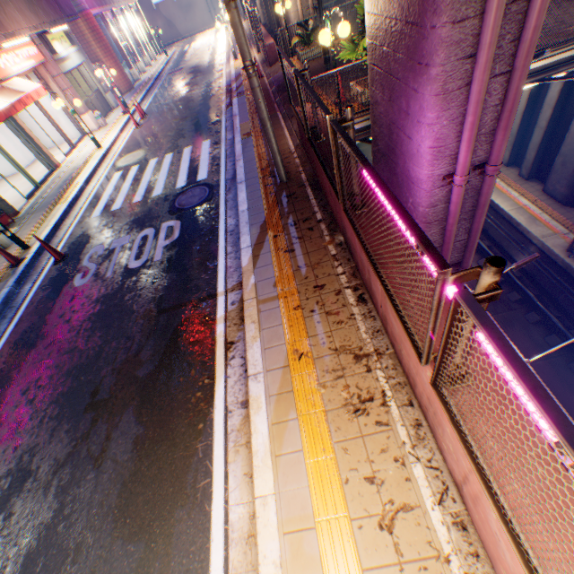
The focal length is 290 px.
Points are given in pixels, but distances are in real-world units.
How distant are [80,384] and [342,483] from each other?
461 centimetres

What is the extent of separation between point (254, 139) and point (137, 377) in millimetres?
7894

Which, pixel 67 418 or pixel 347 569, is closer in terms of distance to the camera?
pixel 347 569

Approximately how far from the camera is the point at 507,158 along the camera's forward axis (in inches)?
552

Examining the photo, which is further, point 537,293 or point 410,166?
point 537,293

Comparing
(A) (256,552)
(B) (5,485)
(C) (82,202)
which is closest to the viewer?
(A) (256,552)

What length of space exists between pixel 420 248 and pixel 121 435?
4653mm

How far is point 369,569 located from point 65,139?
64.3 feet

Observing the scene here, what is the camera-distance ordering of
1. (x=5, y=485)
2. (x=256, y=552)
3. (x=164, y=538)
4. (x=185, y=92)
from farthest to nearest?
(x=185, y=92) → (x=5, y=485) → (x=164, y=538) → (x=256, y=552)

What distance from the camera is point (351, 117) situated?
313 cm

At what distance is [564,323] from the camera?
1016cm

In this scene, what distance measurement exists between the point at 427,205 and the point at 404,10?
9.96ft

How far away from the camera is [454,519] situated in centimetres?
252

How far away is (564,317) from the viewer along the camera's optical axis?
34.4 ft

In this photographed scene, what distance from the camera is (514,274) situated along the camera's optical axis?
460 inches

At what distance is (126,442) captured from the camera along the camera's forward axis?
4.05 metres

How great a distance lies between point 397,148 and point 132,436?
271 inches

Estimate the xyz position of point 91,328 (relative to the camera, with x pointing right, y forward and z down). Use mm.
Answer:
(-3948, 5809, 844)

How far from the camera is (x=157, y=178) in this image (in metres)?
9.92

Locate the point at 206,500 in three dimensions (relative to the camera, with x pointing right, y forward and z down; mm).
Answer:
(-932, 3334, 2474)

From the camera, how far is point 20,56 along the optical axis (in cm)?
1220

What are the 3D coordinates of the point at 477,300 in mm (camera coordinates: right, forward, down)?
(975, 1469, 67)

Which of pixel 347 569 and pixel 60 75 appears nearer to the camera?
pixel 347 569
